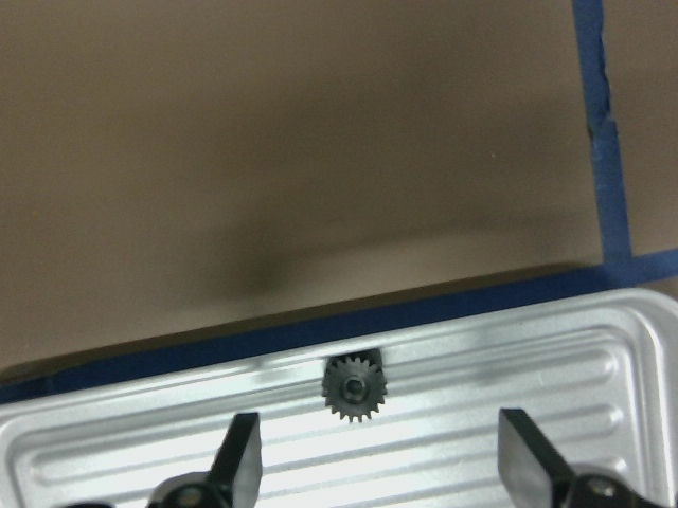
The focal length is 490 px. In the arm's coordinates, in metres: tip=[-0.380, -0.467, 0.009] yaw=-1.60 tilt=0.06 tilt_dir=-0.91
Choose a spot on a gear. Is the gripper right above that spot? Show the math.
Gear: at (354, 381)
Spot straight below the gripper: (373, 414)
Error right in the image ≈ -0.007 m
Error up in the image ≈ 0.017 m
Image right, in the arm's axes = (cos(yaw), sin(yaw)) = (cos(-1.60), sin(-1.60)) = (-0.029, -1.000)
Image up, in the arm's axes = (-sin(yaw), cos(yaw)) = (1.000, -0.029)
Move = error right × image right + error up × image up = -0.007 × (-0.029, -1.000) + 0.017 × (1.000, -0.029) = (0.017, 0.007) m
Target = tip + move = (-0.380, -0.467) + (0.017, 0.007) = (-0.363, -0.460) m
Length of the move = √(0.017² + 0.007²) = 0.018 m
Lined up (within 0.02 m)? 0.018 < 0.02, so yes
